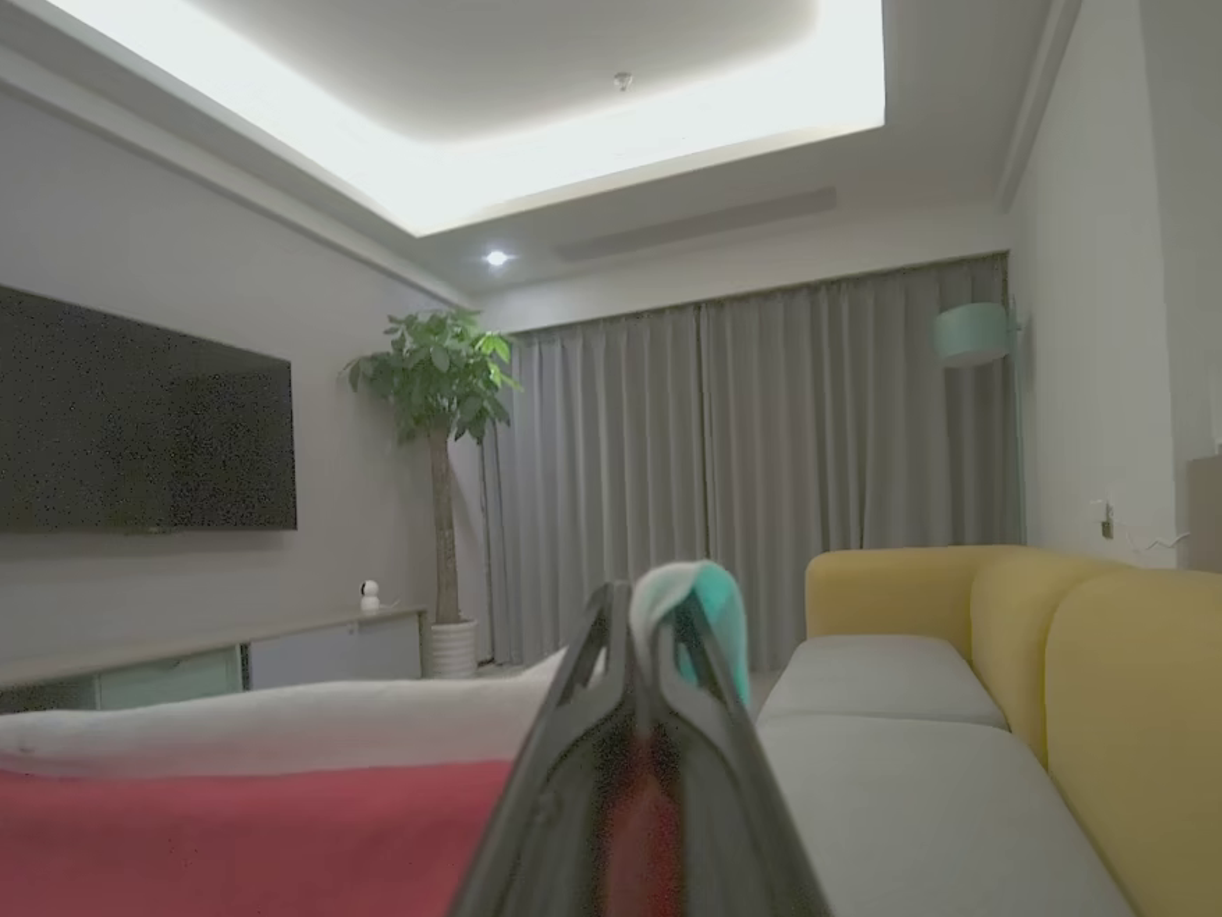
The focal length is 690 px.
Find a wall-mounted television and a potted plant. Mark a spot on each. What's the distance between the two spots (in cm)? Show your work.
Wall-mounted television: pixel (107, 420), depth ≈ 219.7 cm
Potted plant: pixel (434, 376), depth ≈ 340.5 cm
Gap in the image plane ≈ 84.6 cm
Depth gap = 340.5 - 219.7 = 120.8 cm
Distance = √(gap in the image plane² + depth gap²) = √(84.6² + 120.8²) = 147.5 cm
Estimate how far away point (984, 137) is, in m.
2.936
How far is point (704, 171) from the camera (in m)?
3.093
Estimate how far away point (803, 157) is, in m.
3.031
